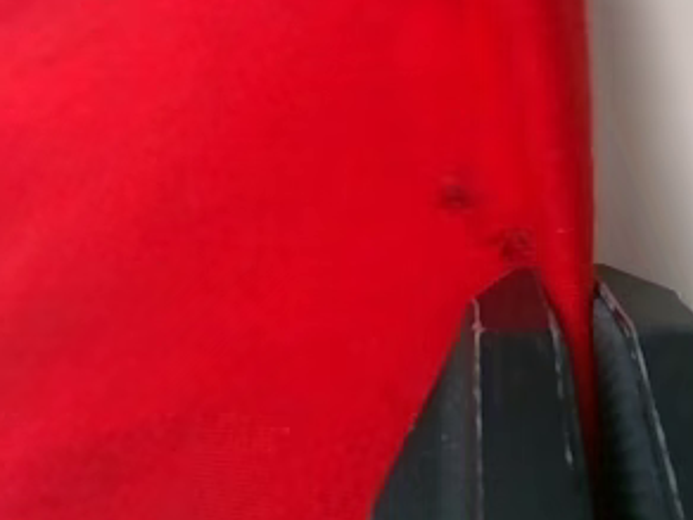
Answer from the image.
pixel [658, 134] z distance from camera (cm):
11
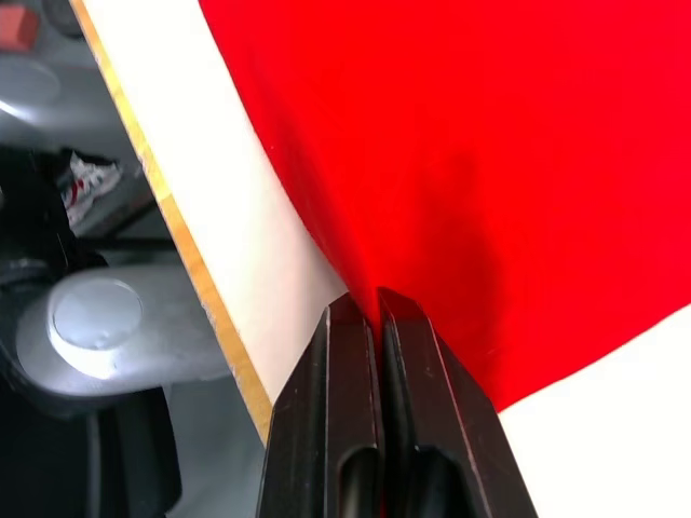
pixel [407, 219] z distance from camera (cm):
11
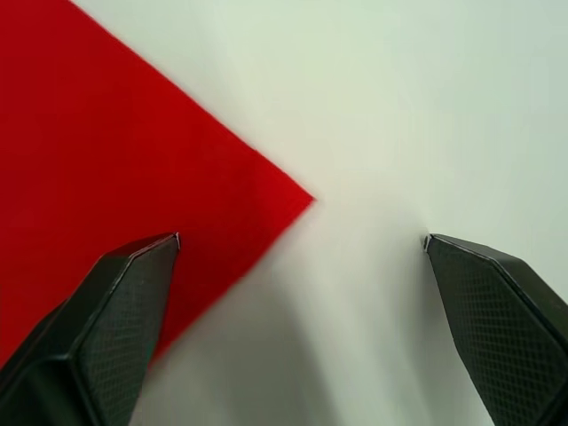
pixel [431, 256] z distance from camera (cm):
10
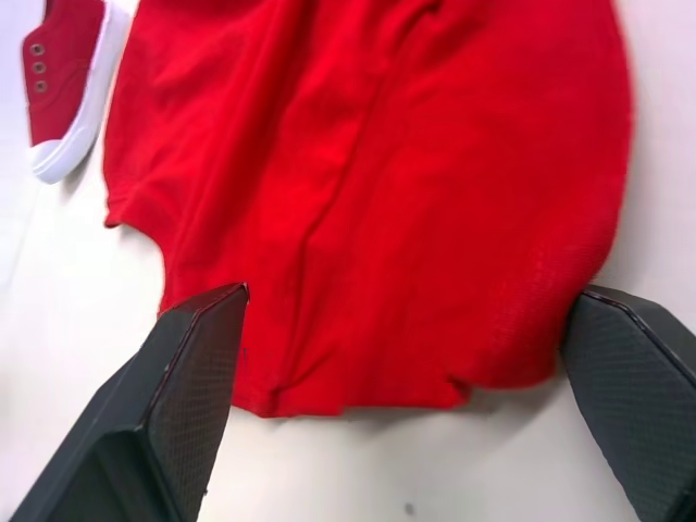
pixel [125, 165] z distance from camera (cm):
24
